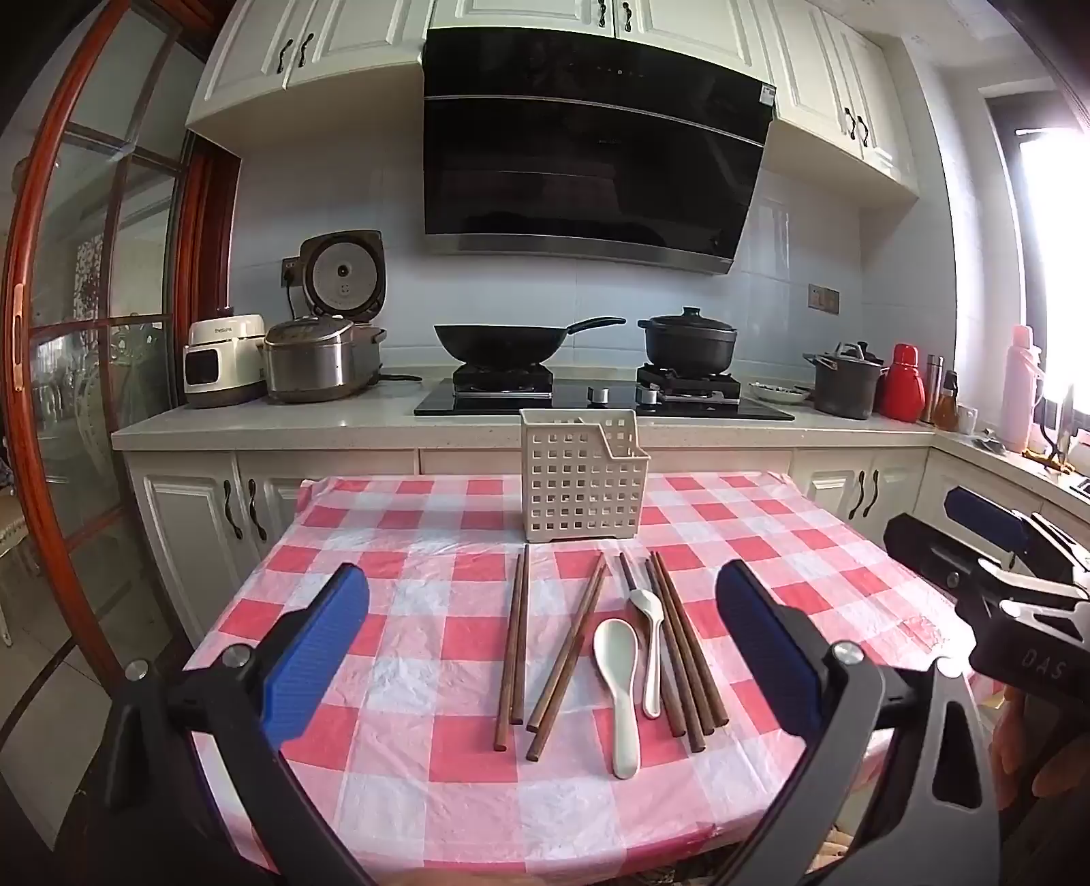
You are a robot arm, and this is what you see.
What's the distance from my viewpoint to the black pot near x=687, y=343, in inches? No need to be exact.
The black pot near x=687, y=343 sits about 35 in away.
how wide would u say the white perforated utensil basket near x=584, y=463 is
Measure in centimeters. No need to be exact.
I'd put it at 15 cm.
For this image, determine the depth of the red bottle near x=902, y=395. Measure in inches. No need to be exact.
It's about 36 in away.
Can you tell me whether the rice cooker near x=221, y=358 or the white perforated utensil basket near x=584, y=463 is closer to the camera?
Should be the white perforated utensil basket.
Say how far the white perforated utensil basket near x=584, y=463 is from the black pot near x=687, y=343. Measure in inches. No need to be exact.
About 22 in apart.
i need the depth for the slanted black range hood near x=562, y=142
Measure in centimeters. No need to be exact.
It's roughly 84 cm from the lens.
